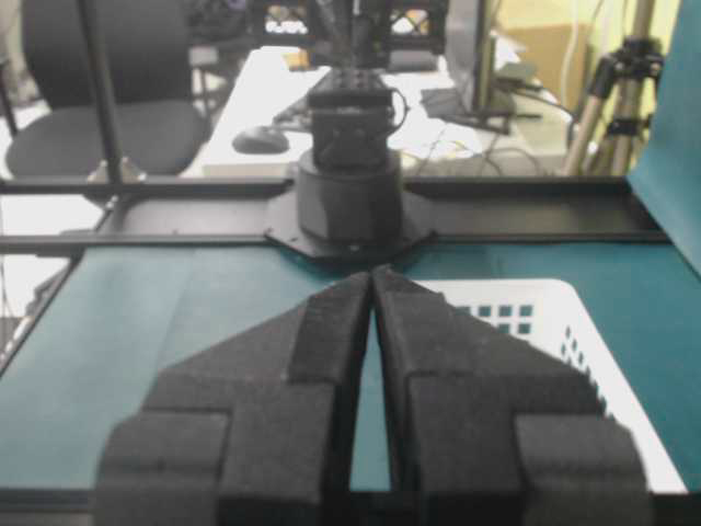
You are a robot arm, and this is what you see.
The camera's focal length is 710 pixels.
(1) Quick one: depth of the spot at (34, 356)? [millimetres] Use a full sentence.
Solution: The range from the camera to the spot at (34, 356) is 623 millimetres.
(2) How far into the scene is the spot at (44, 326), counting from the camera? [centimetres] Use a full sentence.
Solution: The spot at (44, 326) is at a depth of 66.2 centimetres.
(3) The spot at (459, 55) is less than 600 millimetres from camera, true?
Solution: no
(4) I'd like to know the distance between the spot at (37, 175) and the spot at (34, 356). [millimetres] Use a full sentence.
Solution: Measured in 3D, the distance from the spot at (37, 175) to the spot at (34, 356) is 994 millimetres.
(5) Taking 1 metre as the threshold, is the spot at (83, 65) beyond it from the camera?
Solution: yes
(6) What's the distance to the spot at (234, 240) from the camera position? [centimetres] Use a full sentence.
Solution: The camera is separated from the spot at (234, 240) by 79.6 centimetres.
